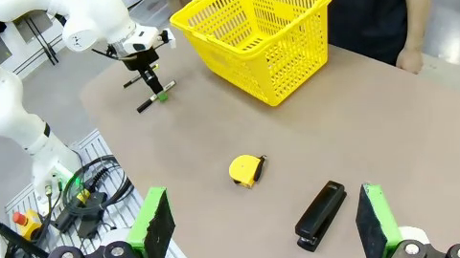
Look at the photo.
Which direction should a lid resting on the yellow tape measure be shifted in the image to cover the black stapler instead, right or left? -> Right.
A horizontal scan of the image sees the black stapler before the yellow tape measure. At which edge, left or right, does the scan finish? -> Left.
